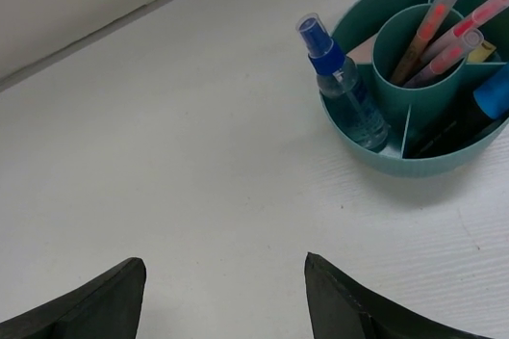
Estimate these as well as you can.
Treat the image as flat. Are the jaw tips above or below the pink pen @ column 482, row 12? below
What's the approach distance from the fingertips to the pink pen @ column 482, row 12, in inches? ~5.8 in
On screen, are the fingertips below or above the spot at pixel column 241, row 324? above
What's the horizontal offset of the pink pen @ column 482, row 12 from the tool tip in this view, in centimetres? right: 14.8 cm
